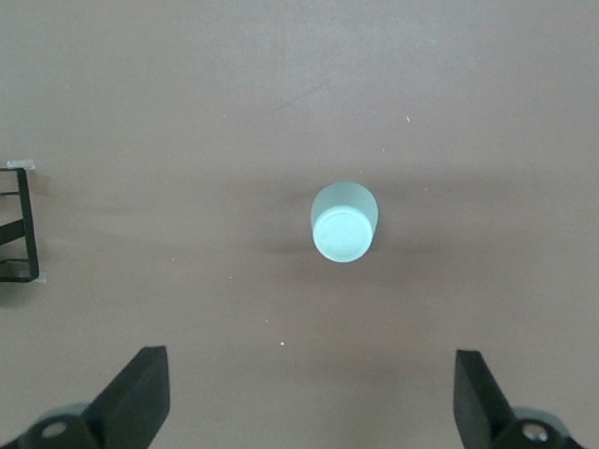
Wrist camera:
Input: Relative to my fingertips, how far to the side is the pale mint-green tapered plastic cup at x=343, y=207?
Output: Right: 0.9 centimetres.
Input: The pale mint-green tapered plastic cup at x=343, y=207: how far in front of the fingers, along the direction the hand points?
Options: 7.9 centimetres | 15.3 centimetres | 29.5 centimetres | 4.1 centimetres
Output: 29.5 centimetres
